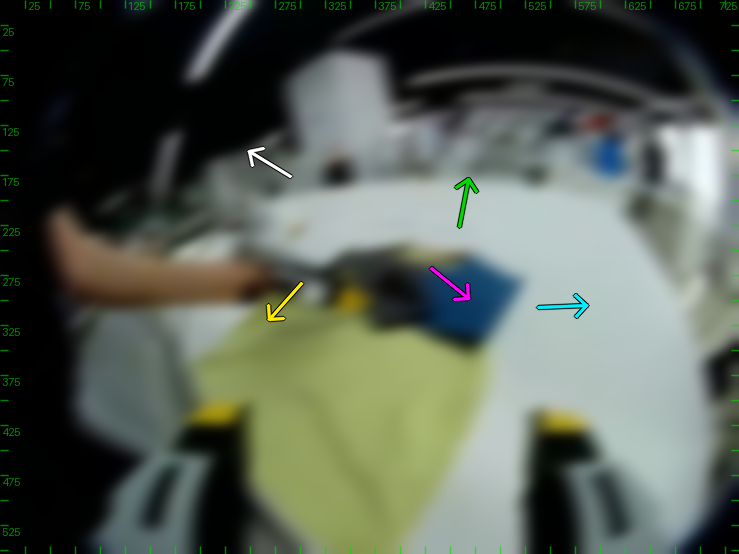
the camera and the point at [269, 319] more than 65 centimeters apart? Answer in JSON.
{"value": false}
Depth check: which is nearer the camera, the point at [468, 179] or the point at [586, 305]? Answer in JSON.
{"value": "point at [586, 305]"}
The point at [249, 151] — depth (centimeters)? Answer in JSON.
{"value_cm": 433.1}
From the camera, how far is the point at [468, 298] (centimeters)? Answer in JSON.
{"value_cm": 29.9}
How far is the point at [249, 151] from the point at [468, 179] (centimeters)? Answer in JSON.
{"value_cm": 504.5}
